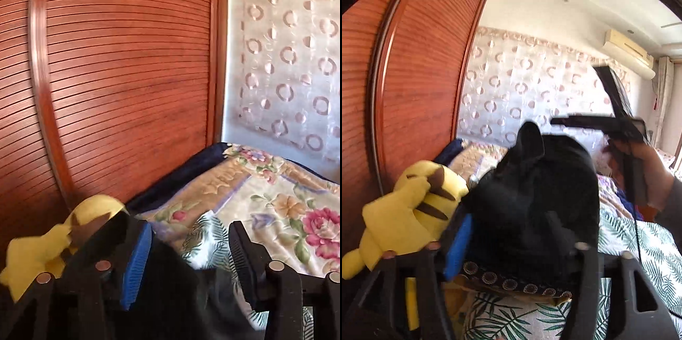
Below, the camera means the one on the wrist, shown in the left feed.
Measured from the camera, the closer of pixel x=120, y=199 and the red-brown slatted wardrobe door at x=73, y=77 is the red-brown slatted wardrobe door at x=73, y=77.
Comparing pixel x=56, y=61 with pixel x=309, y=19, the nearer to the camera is pixel x=56, y=61.
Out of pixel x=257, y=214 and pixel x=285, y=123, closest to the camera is pixel x=257, y=214.
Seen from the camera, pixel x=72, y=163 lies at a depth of 47.0 centimeters.
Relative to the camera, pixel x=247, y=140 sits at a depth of 179.3 centimeters.
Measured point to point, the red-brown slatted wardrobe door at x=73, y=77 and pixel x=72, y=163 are 19.9 centimeters apart.
